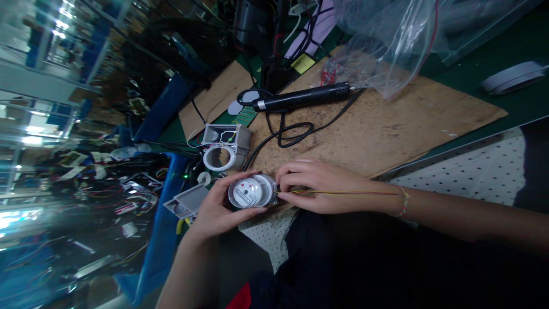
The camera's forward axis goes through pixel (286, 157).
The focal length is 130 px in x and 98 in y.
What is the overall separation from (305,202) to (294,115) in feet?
0.77

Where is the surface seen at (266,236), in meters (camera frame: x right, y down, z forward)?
(-0.075, 0.389, 0.493)

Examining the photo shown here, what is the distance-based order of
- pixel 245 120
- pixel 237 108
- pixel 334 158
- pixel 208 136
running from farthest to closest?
1. pixel 237 108
2. pixel 245 120
3. pixel 208 136
4. pixel 334 158

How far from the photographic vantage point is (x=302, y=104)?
0.872 ft

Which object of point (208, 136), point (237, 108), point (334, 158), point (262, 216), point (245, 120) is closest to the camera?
point (334, 158)

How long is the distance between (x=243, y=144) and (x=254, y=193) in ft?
0.55

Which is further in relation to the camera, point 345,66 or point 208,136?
point 208,136

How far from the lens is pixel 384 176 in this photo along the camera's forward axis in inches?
13.46

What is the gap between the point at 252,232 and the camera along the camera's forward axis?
1.763ft

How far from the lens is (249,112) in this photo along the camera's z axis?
14.86 inches

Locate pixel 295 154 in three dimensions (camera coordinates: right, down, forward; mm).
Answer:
(19, -8, 279)

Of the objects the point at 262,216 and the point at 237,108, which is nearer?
the point at 262,216

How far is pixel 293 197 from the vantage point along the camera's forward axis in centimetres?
19.3

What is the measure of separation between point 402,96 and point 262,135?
27.8 cm

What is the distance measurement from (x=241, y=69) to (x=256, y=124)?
29.5 centimetres

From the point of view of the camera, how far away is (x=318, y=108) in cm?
27.3

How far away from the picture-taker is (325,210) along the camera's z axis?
0.17 meters

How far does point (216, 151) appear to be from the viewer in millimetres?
348

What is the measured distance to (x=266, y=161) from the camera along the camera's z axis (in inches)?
12.32

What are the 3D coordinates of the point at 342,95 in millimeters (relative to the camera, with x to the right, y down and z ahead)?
(99, -144, 234)

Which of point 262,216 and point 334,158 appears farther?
point 262,216

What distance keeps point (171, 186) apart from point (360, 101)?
59.1 centimetres

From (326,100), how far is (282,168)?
0.18 metres
